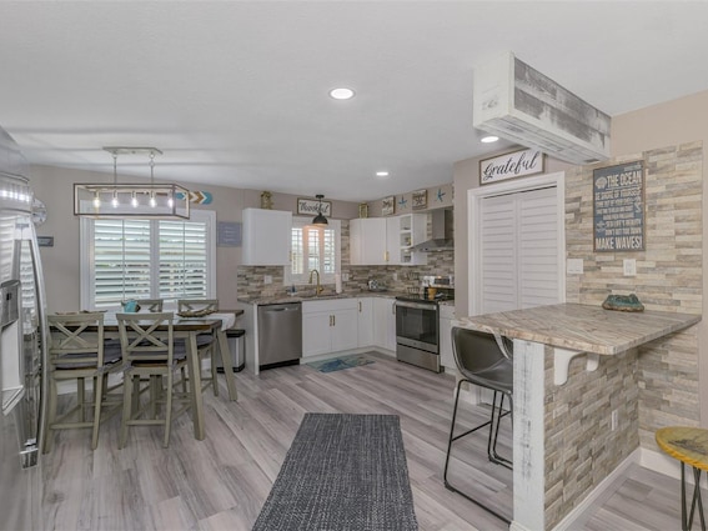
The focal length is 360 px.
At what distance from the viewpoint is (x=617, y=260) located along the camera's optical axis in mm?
2507

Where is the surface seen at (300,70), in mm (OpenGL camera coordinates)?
(-283, 1031, -1935)

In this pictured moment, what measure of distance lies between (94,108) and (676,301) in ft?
12.8

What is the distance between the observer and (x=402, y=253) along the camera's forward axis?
536 centimetres

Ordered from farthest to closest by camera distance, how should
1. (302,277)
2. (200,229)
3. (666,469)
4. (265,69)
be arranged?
(302,277) > (200,229) > (666,469) > (265,69)

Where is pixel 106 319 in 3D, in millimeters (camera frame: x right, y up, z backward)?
(-2166, -471, -3222)

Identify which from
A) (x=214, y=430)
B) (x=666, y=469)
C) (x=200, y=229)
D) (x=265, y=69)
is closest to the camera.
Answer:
(x=265, y=69)

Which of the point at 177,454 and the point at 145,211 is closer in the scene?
the point at 177,454

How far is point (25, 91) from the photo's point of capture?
2.16 m

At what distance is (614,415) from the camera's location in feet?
7.32

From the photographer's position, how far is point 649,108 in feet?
7.77

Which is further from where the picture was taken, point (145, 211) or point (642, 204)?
point (145, 211)

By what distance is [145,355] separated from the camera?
287 cm

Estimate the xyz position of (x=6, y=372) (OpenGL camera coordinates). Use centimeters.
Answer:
(-104, -32, -110)

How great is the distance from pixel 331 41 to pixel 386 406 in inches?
119

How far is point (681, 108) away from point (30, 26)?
11.4 ft

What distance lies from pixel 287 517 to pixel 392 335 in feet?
11.1

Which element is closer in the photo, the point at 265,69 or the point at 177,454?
the point at 265,69

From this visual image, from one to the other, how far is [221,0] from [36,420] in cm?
171

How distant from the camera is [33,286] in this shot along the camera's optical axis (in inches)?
53.8

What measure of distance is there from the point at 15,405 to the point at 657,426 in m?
3.35

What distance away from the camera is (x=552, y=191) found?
9.97 ft

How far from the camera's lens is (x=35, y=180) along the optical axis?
12.2 ft
